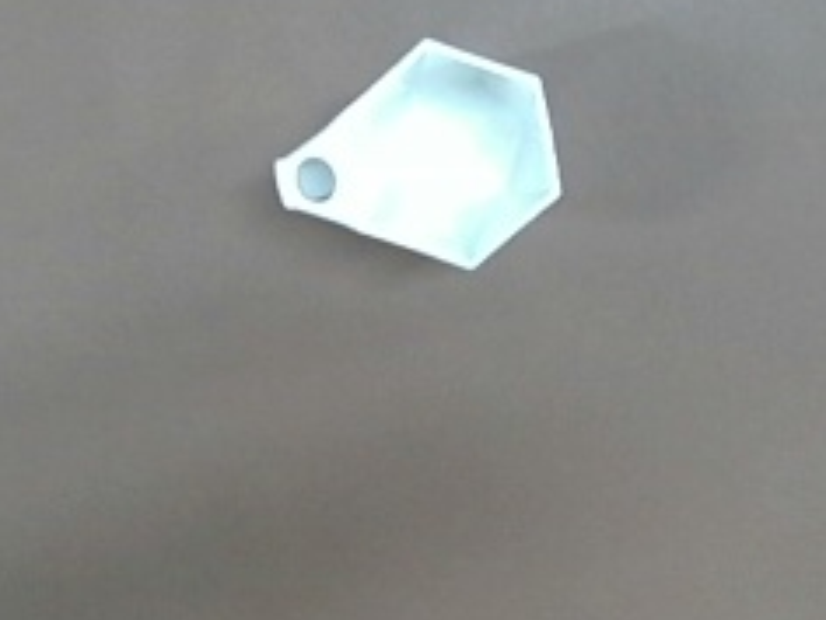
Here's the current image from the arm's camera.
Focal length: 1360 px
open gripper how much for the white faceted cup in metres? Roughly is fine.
Approximately 0.10 m
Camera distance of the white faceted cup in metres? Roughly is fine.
Approximately 0.60 m
